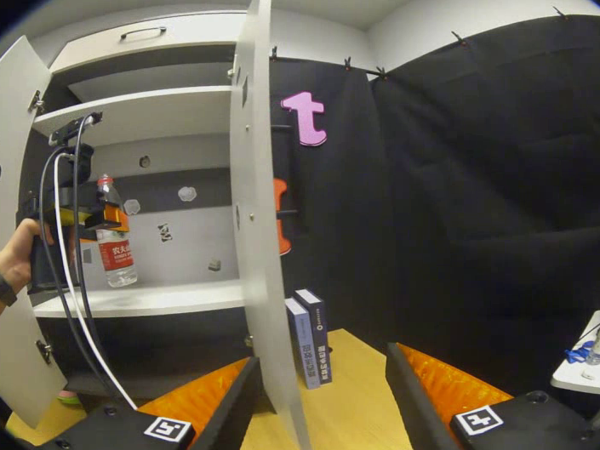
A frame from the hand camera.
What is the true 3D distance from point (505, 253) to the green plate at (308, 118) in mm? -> The camera can't see the green plate from here.
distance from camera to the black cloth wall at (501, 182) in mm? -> Close to 779 millimeters.
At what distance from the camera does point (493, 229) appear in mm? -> I'd say 830 millimeters.
